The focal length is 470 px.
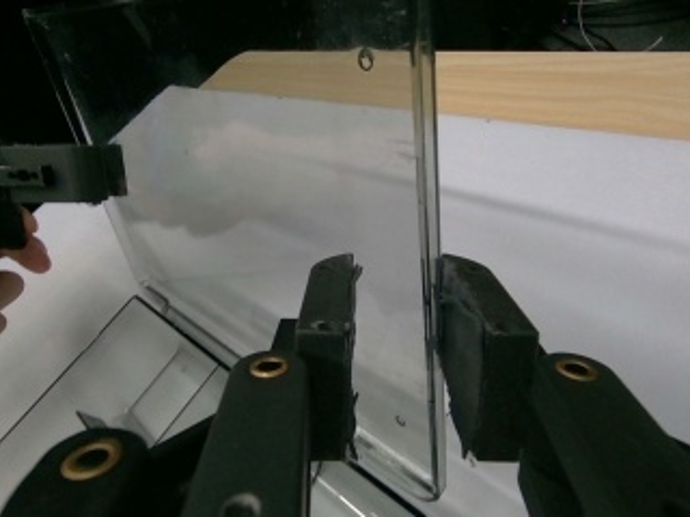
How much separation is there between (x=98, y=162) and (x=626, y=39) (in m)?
1.529

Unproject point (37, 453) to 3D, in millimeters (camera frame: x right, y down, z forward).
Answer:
(-145, 92, 221)

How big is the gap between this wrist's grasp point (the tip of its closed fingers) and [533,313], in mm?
104

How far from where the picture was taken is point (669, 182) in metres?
0.200

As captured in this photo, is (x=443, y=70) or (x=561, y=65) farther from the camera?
(x=443, y=70)

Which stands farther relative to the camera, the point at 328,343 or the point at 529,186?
the point at 529,186

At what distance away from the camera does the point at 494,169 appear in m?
0.248

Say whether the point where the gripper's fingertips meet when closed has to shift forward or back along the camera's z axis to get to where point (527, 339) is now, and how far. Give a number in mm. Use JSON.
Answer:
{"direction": "back", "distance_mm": 41}

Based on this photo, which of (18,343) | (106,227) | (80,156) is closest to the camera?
(80,156)

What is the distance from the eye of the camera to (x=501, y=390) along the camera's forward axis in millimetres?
73

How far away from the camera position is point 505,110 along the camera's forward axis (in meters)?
0.308

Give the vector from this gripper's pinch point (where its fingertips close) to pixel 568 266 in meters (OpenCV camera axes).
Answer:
(0.084, -0.003, 0.084)

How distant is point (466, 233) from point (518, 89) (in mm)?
145

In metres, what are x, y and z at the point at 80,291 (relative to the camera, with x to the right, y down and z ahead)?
(-0.197, 0.025, 0.350)

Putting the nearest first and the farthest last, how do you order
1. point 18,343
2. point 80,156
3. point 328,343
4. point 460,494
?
point 328,343, point 460,494, point 80,156, point 18,343

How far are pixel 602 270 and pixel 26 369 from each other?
354mm

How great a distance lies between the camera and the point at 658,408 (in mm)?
152

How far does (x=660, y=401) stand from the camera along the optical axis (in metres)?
0.153

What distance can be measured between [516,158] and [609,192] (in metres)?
0.052

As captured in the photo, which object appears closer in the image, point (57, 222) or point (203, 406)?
point (203, 406)

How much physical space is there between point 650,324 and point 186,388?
0.211 metres

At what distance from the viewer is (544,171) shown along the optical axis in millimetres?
234

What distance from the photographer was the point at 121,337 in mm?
235

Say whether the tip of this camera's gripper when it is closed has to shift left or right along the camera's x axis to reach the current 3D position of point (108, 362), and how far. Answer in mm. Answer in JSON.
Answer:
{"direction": "left", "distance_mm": 128}

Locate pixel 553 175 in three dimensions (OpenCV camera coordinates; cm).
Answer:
(10.3, -4.1, 23.0)

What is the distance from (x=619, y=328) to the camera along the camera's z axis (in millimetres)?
172

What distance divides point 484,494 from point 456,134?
0.645 feet
